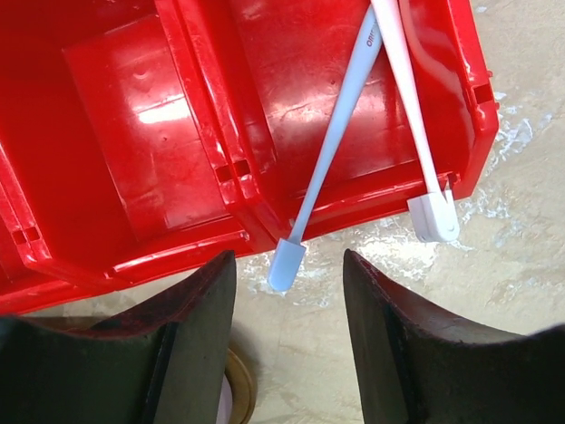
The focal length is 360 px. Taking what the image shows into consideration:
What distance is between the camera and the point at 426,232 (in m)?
0.194

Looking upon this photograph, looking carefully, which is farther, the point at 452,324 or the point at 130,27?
the point at 130,27

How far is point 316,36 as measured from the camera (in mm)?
225

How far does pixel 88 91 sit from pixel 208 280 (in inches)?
8.32

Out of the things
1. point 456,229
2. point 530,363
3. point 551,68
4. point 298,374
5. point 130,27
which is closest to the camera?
point 530,363

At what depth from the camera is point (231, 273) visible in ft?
0.447

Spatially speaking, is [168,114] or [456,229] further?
[168,114]

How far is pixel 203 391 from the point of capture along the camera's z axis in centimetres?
9.4

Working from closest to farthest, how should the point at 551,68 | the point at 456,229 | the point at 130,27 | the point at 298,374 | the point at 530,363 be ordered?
the point at 530,363 < the point at 456,229 < the point at 551,68 < the point at 130,27 < the point at 298,374

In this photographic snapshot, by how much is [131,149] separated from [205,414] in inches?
8.19

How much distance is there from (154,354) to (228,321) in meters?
0.071

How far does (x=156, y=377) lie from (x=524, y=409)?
0.055 meters

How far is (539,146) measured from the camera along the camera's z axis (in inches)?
8.82

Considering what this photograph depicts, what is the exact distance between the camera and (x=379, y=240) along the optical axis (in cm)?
25.0

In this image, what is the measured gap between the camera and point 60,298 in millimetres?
251

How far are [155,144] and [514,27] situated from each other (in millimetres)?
244

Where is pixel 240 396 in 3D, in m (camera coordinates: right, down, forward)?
(-0.030, 0.133, 0.256)

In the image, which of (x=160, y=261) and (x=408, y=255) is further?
(x=408, y=255)

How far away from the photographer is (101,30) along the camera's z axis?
0.235 meters

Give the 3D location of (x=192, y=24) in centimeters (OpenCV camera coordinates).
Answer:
(-4.0, -8.4, 16.0)

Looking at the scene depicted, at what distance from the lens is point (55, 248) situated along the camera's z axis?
0.197m

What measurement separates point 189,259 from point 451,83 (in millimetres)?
177

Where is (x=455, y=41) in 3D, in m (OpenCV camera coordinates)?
(0.074, -0.073, 0.149)
